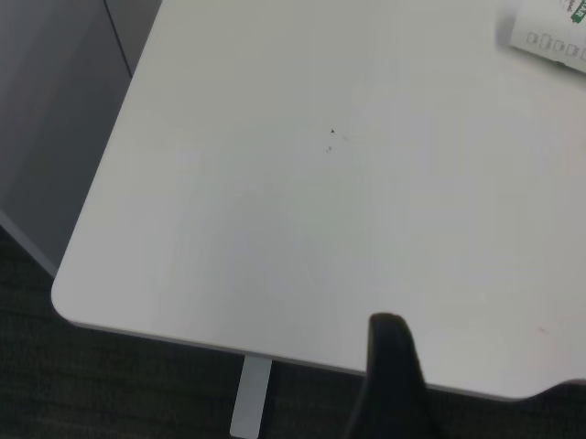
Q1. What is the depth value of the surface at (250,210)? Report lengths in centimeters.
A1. 53.0 centimeters.

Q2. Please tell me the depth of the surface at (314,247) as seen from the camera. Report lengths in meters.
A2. 0.513 meters.

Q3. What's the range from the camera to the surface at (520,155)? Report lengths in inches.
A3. 21.9 inches.

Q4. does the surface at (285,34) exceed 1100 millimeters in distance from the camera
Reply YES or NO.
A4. NO.

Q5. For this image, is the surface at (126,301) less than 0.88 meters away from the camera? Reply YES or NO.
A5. YES.

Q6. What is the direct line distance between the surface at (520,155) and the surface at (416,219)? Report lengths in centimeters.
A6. 12.9 centimeters.

